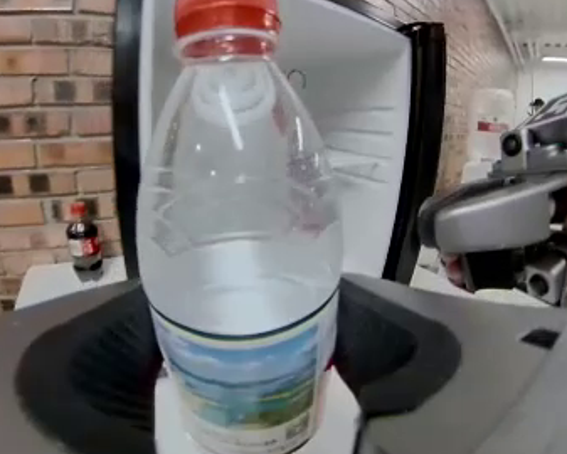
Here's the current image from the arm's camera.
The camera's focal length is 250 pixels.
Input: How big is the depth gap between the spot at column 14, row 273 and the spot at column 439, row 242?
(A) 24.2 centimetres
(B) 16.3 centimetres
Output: A
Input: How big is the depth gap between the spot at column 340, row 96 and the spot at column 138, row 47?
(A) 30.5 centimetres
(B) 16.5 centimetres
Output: A
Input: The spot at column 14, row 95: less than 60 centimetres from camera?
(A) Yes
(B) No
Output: A
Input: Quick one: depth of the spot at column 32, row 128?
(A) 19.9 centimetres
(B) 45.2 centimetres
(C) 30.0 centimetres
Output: C
